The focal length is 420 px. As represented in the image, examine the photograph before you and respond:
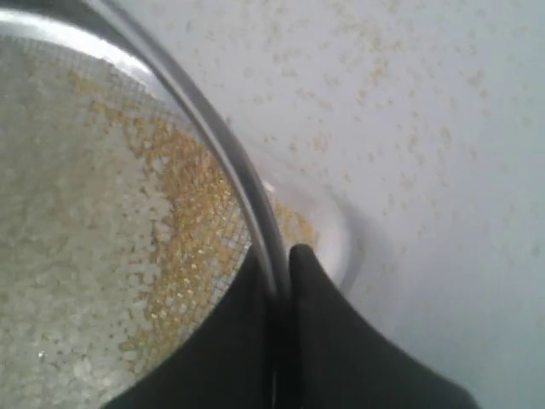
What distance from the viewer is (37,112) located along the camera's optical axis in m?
0.14

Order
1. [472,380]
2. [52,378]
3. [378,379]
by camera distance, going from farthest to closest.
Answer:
1. [472,380]
2. [52,378]
3. [378,379]

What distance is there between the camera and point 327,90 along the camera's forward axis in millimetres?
222

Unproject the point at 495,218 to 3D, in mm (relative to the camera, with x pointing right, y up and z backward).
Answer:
(108, -16, -204)

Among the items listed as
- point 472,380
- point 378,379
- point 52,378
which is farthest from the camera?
point 472,380

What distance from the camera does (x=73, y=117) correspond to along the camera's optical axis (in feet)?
0.44

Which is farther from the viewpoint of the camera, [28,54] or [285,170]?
[285,170]

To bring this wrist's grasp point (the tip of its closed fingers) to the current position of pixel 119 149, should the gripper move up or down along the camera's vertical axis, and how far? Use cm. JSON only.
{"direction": "up", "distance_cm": 4.3}

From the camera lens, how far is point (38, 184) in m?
0.13

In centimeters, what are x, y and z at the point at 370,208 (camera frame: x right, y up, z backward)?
(5.0, -1.1, -21.3)

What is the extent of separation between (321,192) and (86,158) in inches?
4.67

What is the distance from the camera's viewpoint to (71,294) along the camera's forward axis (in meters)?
0.13

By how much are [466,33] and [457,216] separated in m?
0.09

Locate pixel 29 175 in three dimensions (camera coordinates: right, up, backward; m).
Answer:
(-0.077, 0.003, -0.135)

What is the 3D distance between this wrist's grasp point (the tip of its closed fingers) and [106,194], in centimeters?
6.1

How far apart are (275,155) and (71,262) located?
0.385 ft

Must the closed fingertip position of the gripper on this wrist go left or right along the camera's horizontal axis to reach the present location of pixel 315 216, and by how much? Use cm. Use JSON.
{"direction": "right", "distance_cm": 2.3}

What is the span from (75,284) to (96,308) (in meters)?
0.01

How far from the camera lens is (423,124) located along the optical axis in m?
0.21

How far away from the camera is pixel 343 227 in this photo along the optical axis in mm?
211

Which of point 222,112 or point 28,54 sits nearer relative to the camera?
point 28,54

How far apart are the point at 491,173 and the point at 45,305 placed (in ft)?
0.65

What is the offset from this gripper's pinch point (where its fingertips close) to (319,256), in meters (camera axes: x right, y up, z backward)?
(0.025, -0.004, -0.091)

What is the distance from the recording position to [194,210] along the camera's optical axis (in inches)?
5.19

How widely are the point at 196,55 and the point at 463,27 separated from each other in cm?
14.1

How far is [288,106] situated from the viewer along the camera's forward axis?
0.22 m
